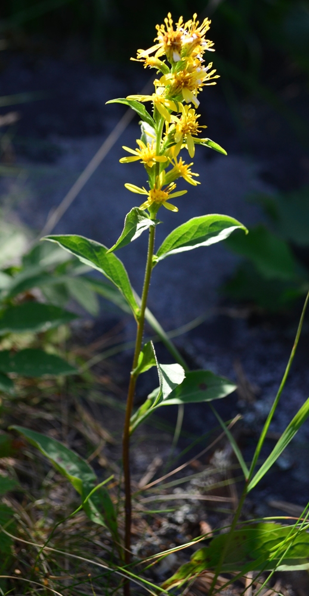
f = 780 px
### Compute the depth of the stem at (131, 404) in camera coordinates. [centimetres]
25.6

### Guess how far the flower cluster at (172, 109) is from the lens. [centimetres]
22.5

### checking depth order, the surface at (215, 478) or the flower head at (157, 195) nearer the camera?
flower head at (157, 195)

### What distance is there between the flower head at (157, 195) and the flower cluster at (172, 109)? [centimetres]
2.5

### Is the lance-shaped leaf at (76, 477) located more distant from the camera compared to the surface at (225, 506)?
nope

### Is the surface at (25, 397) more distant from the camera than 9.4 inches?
yep

